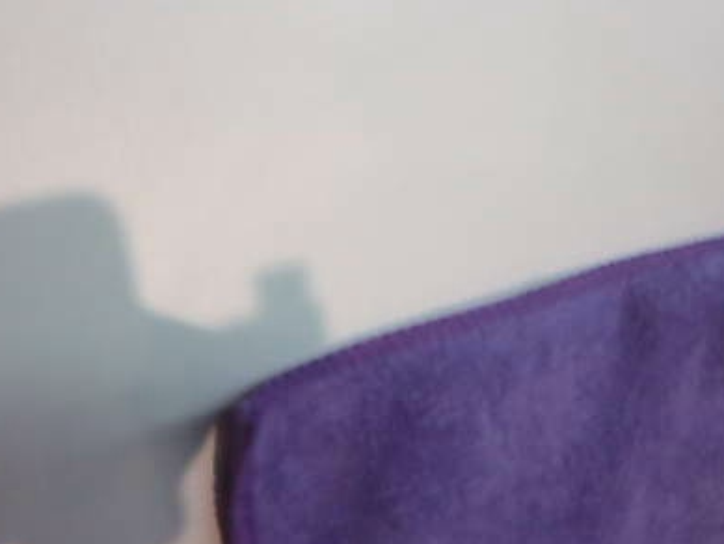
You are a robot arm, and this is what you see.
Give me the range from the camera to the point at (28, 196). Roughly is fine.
5 inches.
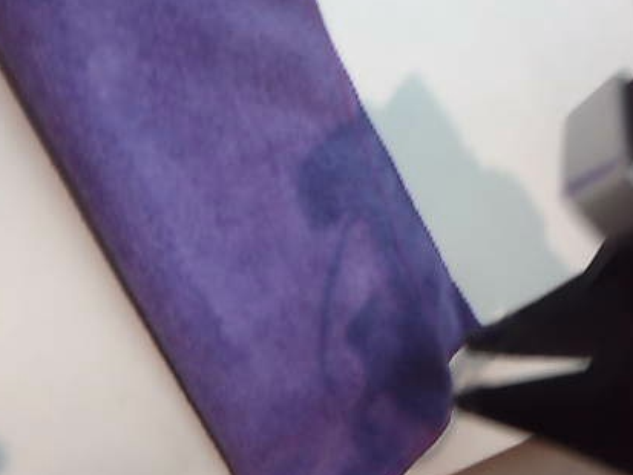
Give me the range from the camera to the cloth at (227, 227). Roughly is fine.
11 inches.
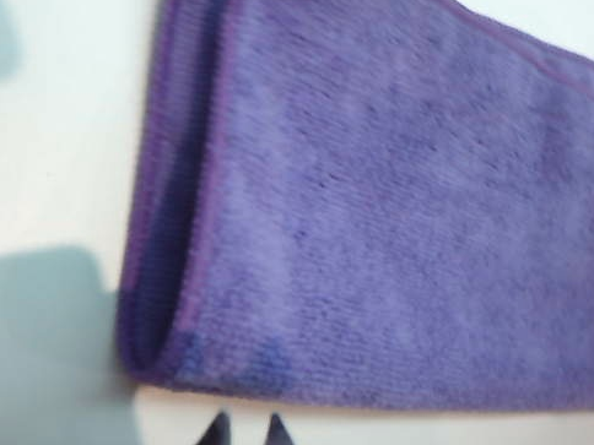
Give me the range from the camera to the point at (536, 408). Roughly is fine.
10 inches.
